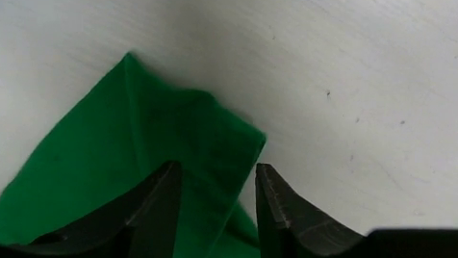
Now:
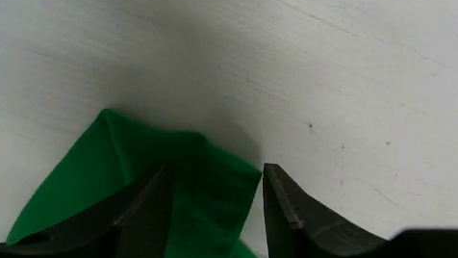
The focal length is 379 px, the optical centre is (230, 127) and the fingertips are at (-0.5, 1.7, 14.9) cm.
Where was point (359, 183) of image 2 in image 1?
[369, 161]
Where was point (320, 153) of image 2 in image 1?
[334, 123]
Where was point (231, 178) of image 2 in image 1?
[234, 139]
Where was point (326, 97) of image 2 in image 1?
[347, 67]
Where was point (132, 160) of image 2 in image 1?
[141, 109]
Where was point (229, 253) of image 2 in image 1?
[226, 214]
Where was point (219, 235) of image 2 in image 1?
[218, 194]
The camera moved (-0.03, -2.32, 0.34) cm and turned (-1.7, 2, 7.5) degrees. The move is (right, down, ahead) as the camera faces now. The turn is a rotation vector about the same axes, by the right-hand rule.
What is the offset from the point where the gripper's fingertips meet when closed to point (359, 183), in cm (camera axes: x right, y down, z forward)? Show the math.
In image 1: (369, 161)
Lens distortion: small
Corrected for the turn = (369, 161) rotated by (1.7, -2, -7.5) degrees = (356, 132)
Parallax in y = 132 - 183 = -51 px
Pixels from centre = 132 - 127 = 5 px
Depth = (focal length * move down - pixels from centre * move ahead) / parallax = (379 * (-2.32) - 5 * 0.34) / (-51) = (-879.28 - 1.7) / (-51) = -880.98 / (-51) = 17.3 cm
Right of the camera = (x - centre x) * depth / focal length = (359 - 230) * 17.3 / 379 = 5.9 cm
Down from the camera = (y - centre y) * depth / focal length = (183 - 127) * 17.3 / 379 = 2.6 cm
From the fingertips = (right, down, depth) - fingertips = (5.9, 2.6, 17.3) - (-0.5, 1.7, 14.9) = (6.4, 0.9, 2.4) cm
Between the fingers? no
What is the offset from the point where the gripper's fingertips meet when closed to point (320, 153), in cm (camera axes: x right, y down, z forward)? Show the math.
In image 1: (334, 123)
Lens distortion: small
Corrected for the turn = (334, 123) rotated by (1.7, -2, -7.5) degrees = (318, 99)
Parallax in y = 99 - 153 = -54 px
Pixels from centre = 99 - 127 = -28 px
Depth = (focal length * move down - pixels from centre * move ahead) / parallax = (379 * (-2.32) - (-28) * 0.34) / (-54) = (-879.28 - (-9.52)) / (-54) = -869.76 / (-54) = 16.1 cm
Right of the camera = (x - centre x) * depth / focal length = (320 - 230) * 16.1 / 379 = 3.8 cm
Down from the camera = (y - centre y) * depth / focal length = (153 - 127) * 16.1 / 379 = 1.1 cm
From the fingertips = (right, down, depth) - fingertips = (3.8, 1.1, 16.1) - (-0.5, 1.7, 14.9) = (4.3, -0.6, 1.2) cm
Between the fingers? maybe
